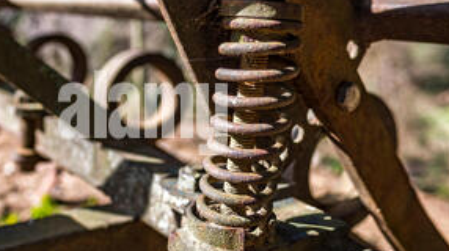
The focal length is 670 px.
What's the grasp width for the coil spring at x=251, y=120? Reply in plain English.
The width across the coil spring at x=251, y=120 works out to 63 mm.
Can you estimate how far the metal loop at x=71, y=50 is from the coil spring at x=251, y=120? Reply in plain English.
Measured in 3D, the distance from the coil spring at x=251, y=120 to the metal loop at x=71, y=50 is 644 mm.
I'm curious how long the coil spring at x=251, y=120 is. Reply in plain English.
Physically, the coil spring at x=251, y=120 is about 177 mm in length.
